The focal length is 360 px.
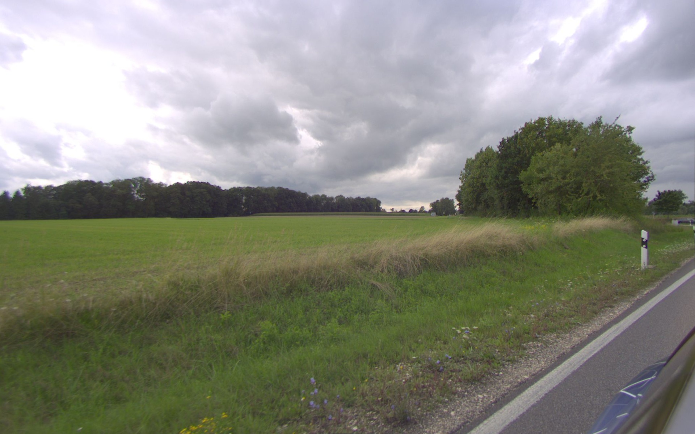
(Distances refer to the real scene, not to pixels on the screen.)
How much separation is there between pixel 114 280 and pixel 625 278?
10790mm

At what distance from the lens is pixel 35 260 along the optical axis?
32.8 ft

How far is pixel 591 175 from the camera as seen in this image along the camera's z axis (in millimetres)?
26895

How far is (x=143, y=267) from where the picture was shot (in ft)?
27.3

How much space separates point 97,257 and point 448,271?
9701 mm

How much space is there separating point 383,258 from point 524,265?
512cm

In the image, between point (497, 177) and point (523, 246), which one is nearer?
point (523, 246)

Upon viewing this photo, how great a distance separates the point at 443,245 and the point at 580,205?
83.4 feet

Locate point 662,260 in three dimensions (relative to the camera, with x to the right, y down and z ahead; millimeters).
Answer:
(10318, 1473, 11583)

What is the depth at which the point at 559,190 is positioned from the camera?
102 ft

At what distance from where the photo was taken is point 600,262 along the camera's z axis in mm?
10730

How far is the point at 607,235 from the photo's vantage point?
17.1m

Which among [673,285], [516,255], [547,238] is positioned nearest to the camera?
[673,285]

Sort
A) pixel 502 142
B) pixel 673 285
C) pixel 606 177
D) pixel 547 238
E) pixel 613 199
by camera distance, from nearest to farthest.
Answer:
pixel 673 285 → pixel 547 238 → pixel 606 177 → pixel 613 199 → pixel 502 142

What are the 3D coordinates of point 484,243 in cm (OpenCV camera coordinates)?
(404, 84, 1028)

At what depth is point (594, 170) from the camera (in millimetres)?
27461

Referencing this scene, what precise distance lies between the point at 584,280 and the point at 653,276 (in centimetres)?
164

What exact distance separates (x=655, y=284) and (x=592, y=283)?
1.32 meters

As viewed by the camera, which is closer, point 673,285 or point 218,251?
point 673,285

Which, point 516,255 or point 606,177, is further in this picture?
point 606,177

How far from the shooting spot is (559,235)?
545 inches

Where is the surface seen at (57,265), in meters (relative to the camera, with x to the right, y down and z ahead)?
(-7.29, 1.29, 9.17)

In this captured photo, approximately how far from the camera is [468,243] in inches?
379
